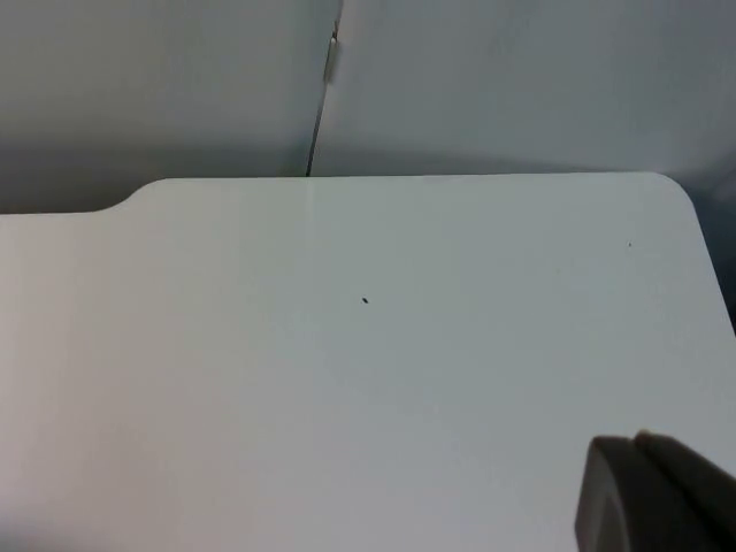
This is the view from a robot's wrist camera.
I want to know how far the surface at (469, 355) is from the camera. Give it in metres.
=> In camera coordinates, the surface at (469, 355) has a depth of 0.564 meters.
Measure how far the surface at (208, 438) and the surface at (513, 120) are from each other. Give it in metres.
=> The surface at (208, 438) and the surface at (513, 120) sit about 0.364 meters from each other.
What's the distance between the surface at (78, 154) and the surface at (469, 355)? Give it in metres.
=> Straight-line distance, the surface at (78, 154) to the surface at (469, 355): 0.368 meters.
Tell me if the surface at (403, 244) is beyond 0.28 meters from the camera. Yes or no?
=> yes
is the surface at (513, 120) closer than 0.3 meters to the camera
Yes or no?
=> no
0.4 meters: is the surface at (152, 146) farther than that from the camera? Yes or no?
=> yes
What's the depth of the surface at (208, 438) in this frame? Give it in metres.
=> From where the picture was taken, the surface at (208, 438) is about 0.503 meters away.
